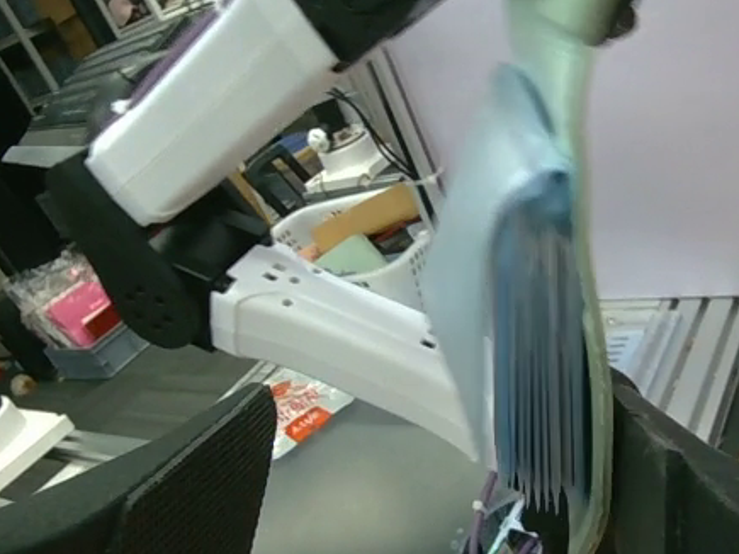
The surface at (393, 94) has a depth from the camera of 0.726 m.
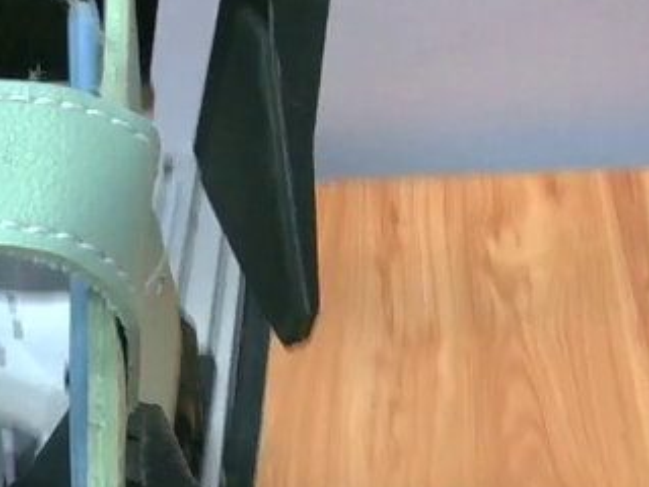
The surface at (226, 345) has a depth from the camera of 0.650 m.
